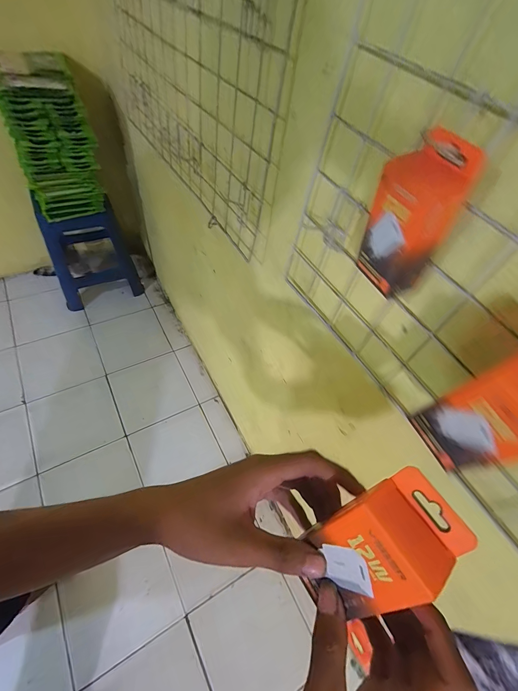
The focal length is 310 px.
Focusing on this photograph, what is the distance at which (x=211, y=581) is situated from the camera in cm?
95.9

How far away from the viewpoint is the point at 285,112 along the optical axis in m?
0.39

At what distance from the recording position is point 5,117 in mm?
898

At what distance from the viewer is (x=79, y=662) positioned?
827 millimetres

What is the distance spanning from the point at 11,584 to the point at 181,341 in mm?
1243

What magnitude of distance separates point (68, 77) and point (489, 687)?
5.477 feet

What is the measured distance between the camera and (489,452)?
0.22m

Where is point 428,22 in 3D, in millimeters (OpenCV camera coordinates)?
(131, -249, 236)

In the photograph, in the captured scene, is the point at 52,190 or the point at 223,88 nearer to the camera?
the point at 223,88

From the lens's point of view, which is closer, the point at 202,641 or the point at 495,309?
the point at 495,309

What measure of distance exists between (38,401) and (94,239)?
0.84 m

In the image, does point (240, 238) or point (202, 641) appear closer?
point (240, 238)

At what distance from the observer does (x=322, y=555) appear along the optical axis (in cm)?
21.8

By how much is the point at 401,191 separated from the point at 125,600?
122.1cm

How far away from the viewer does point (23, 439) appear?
122.1 centimetres

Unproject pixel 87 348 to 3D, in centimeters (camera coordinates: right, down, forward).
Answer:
(-77.8, 1.2, 138.8)

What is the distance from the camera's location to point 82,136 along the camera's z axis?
998 mm

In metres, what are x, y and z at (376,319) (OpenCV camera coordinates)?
(0.148, -0.033, 0.386)

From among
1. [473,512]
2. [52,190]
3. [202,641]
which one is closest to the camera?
[473,512]

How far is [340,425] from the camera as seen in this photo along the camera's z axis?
536mm

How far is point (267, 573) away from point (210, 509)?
957 mm

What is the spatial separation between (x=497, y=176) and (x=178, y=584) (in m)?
1.20

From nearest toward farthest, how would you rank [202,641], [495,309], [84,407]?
[495,309] → [202,641] → [84,407]
